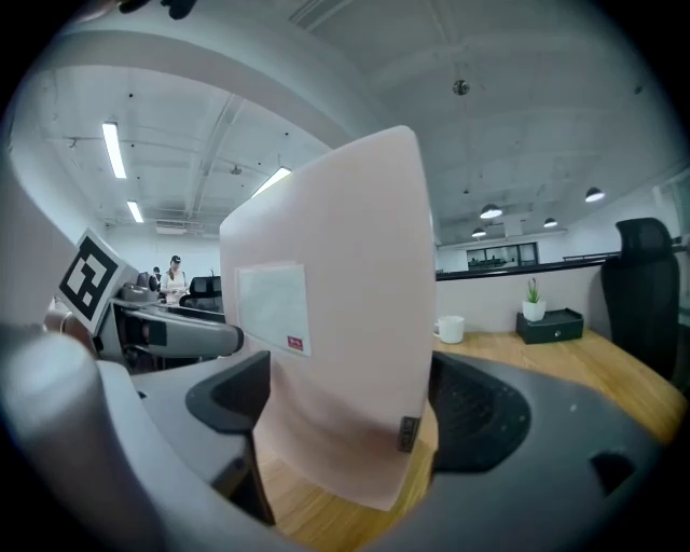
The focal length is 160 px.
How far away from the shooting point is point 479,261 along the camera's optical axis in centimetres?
461.6

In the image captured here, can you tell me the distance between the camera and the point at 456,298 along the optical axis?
2.024ft

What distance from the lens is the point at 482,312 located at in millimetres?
549

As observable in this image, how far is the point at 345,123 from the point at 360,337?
5.159 feet

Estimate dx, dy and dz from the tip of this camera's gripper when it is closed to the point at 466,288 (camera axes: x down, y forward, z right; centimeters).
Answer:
(1.8, 48.6, 52.2)

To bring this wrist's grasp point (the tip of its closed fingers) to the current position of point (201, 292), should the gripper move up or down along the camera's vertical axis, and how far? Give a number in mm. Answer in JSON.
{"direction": "down", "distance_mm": 124}

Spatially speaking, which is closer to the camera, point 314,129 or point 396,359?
point 396,359

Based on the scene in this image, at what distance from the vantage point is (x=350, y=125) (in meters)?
1.120

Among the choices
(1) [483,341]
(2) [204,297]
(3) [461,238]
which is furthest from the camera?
(3) [461,238]

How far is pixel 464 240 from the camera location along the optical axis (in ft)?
15.740

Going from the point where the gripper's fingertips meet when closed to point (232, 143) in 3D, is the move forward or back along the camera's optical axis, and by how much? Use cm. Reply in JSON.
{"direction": "forward", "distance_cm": 197.8}

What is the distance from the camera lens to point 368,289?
0.068m

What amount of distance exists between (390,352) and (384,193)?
2.67 inches

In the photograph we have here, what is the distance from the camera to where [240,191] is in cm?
347.8

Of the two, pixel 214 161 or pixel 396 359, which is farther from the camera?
pixel 214 161

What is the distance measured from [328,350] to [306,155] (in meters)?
3.755

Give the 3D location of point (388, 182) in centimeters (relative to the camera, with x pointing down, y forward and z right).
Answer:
(-3.7, 6.1, 1.8)

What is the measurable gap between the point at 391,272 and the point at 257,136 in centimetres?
346.9

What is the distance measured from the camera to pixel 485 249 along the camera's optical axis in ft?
14.767

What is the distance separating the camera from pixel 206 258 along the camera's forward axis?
4.224m

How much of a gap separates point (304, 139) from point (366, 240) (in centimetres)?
347.2

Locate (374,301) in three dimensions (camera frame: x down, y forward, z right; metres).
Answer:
(0.013, 0.067, 0.013)

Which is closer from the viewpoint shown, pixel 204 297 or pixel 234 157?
pixel 204 297

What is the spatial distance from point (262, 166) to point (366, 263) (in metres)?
3.983

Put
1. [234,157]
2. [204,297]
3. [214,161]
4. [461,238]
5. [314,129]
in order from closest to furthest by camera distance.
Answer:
[314,129] < [204,297] < [214,161] < [234,157] < [461,238]

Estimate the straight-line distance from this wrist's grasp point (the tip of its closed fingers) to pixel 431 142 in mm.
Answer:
3848

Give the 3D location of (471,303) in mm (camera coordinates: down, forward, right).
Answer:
(135, 578, 536)
